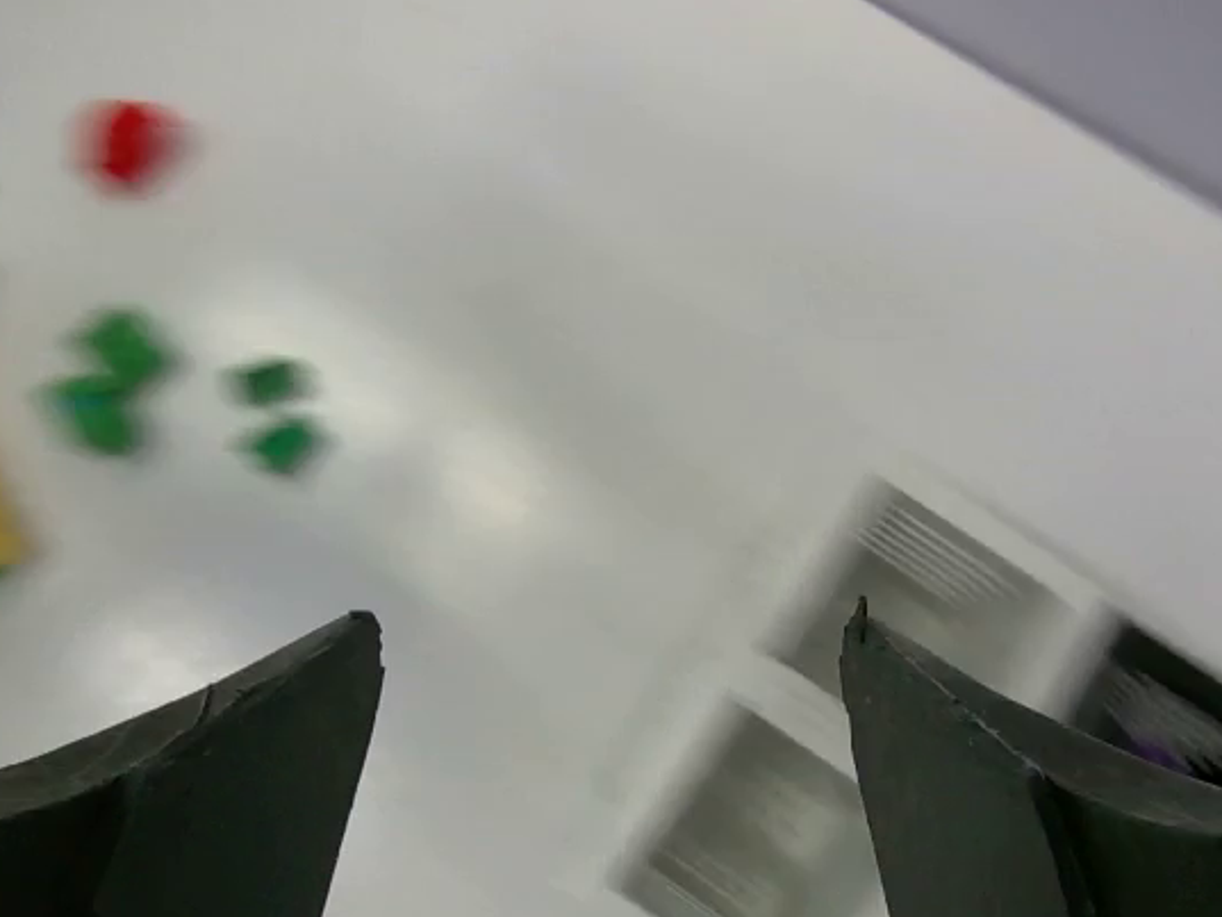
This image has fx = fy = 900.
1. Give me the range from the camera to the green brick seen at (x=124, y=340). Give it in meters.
About 0.439m.
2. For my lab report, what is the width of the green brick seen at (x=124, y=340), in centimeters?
Around 3.1cm across.
